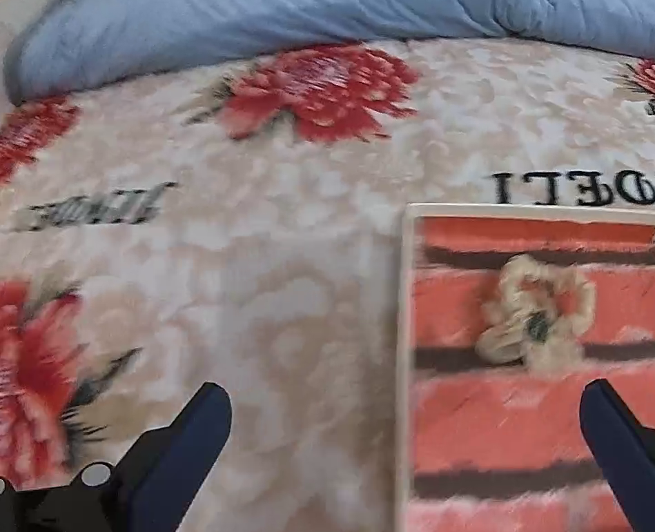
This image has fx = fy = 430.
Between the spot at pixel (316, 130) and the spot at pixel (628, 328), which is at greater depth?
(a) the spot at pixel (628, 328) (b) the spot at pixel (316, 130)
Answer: b
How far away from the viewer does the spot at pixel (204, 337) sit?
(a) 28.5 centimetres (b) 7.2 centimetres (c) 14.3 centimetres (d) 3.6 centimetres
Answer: a
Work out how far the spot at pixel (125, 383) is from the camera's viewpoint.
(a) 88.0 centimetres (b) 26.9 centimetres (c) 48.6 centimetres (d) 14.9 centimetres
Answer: b
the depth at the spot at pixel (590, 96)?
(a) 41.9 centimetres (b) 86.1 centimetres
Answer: a
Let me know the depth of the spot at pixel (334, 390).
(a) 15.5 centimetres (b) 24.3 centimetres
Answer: b
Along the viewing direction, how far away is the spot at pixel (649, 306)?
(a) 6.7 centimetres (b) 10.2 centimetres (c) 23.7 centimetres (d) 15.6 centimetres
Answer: c
